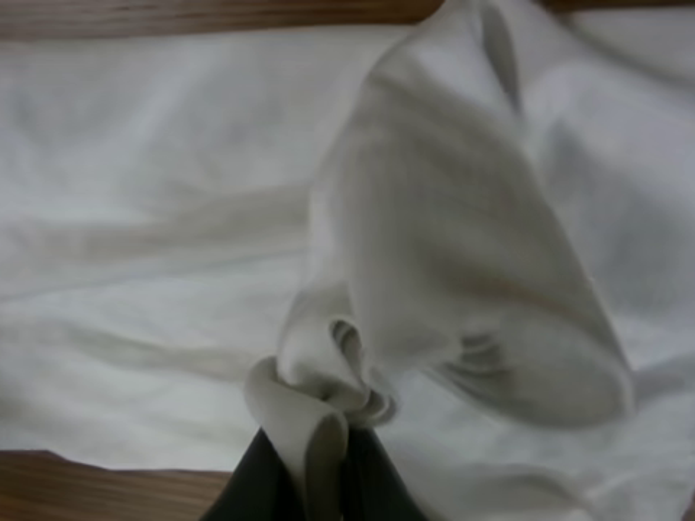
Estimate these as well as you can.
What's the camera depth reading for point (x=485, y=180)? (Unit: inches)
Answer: 5.2 inches
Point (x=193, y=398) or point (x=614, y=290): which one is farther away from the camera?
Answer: point (x=193, y=398)
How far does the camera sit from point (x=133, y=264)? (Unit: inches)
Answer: 6.1 inches
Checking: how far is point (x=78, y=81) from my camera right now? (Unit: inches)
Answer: 5.2 inches
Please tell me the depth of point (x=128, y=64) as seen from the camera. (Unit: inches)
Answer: 5.1 inches
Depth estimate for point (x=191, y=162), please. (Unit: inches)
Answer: 5.6 inches
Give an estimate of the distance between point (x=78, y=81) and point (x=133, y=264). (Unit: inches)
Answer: 2.3 inches
